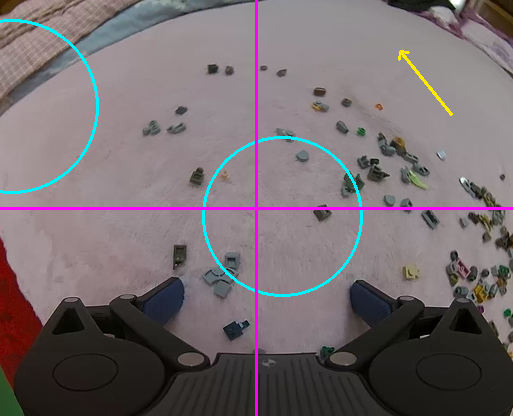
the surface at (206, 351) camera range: 11.6 cm.
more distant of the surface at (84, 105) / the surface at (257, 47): The surface at (257, 47).
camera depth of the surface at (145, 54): 28.7 cm.
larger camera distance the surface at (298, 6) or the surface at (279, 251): The surface at (298, 6).
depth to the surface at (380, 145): 20.0 cm.
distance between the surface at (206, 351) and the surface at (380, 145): 20.2 cm.
